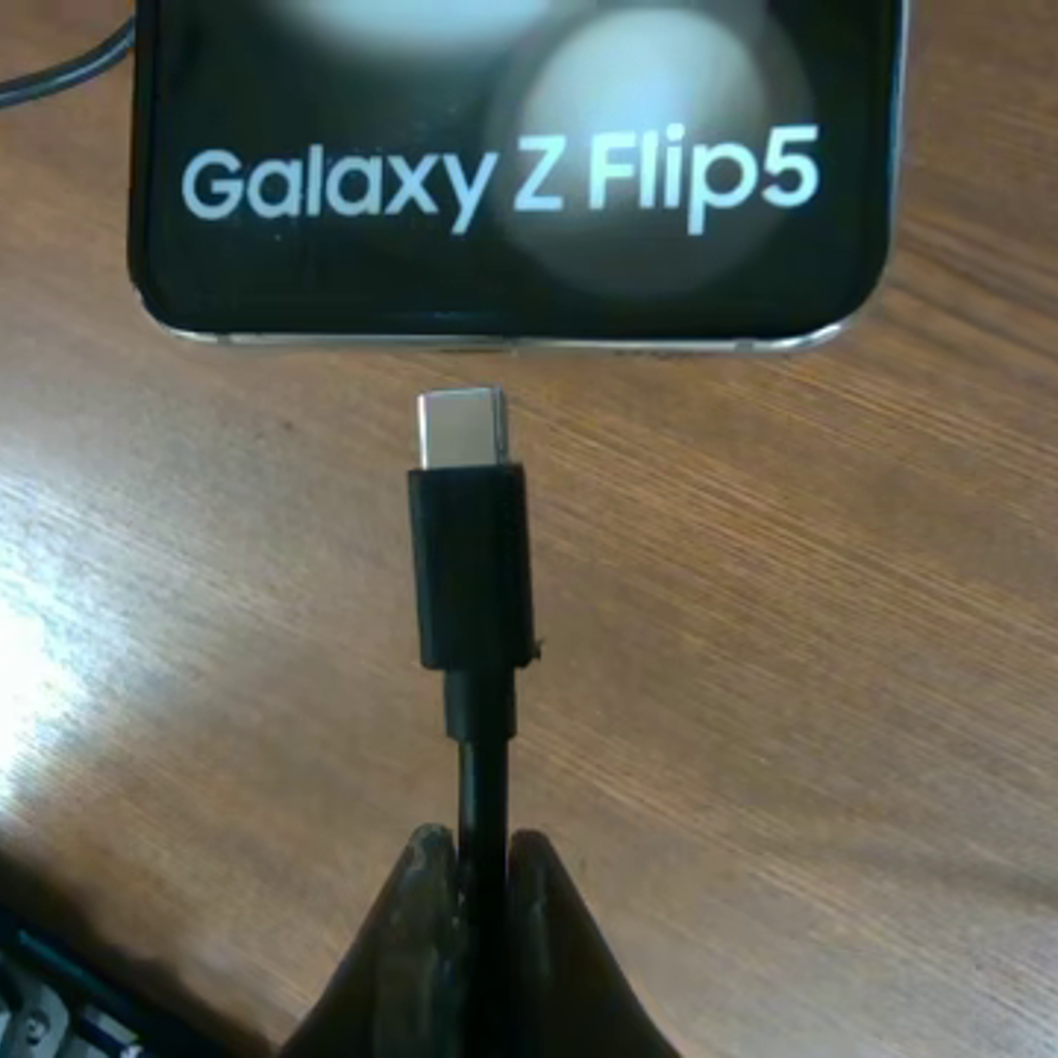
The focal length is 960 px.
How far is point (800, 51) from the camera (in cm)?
8.1
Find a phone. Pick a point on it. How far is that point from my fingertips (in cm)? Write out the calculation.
Where the fingertips would meet: pixel (492, 876), depth ≈ 9.5 cm
Phone: pixel (439, 171), depth ≈ 8.7 cm
Forward = object depth − fingertip depth = 8.7 − 9.5 = -0.8 cm
Right of the fingertips ≈ -0.5 cm
Down from the fingertips ≈ -6.7 cm
Distance = √(forward² + right² + down²) = √((-0.8)² + (-0.5)² + (-6.7)²) = 6.8 cm
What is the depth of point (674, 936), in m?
0.31
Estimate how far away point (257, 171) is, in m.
0.09
